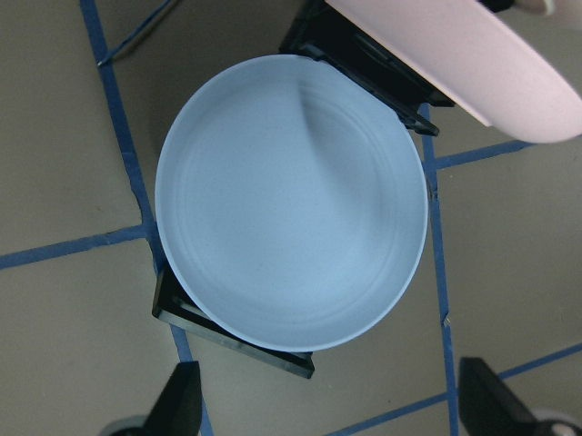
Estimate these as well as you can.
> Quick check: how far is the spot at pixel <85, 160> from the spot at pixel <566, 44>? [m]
0.432 m
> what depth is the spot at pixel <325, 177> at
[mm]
332 mm
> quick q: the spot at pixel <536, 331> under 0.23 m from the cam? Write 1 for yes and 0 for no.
0
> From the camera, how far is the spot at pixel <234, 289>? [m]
0.305 m
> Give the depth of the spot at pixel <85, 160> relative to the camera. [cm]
30.9 cm
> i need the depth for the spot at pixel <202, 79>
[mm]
318 mm
